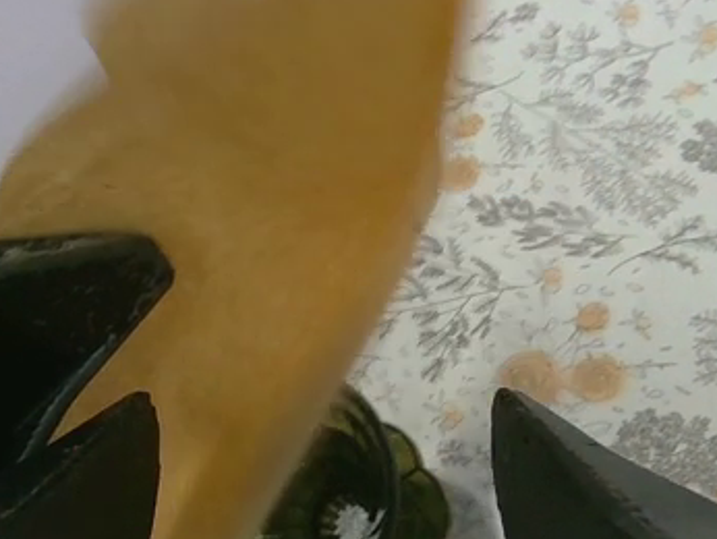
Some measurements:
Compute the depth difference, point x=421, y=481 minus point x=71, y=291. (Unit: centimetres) 22 cm.
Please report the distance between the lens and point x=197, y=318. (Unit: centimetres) 14 cm.
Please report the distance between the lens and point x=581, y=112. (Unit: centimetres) 56 cm.
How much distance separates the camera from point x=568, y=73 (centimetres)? 58 cm.
